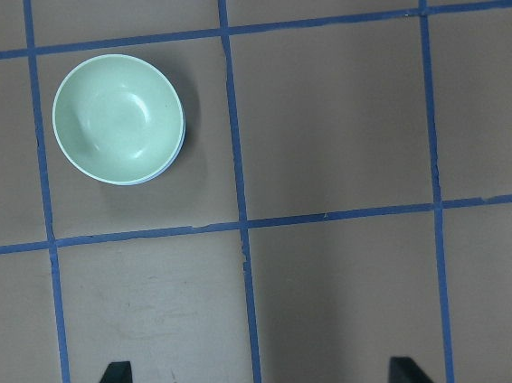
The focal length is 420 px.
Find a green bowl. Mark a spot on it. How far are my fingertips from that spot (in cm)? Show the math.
Where the fingertips would meet: pixel (257, 368), depth ≈ 16.0 cm
Green bowl: pixel (117, 110), depth ≈ 50.9 cm
Ahead = object depth − fingertip depth = 50.9 − 16.0 = 34.9 cm
Right of the fingertips ≈ -14.3 cm
Down from the fingertips ≈ -18.9 cm
Distance = √(ahead² + right² + down²) = √(34.9² + (-14.3)² + (-18.9)²) = 42.2 cm
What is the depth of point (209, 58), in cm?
51.8
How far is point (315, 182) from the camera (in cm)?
52.0
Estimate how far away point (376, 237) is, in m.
0.521
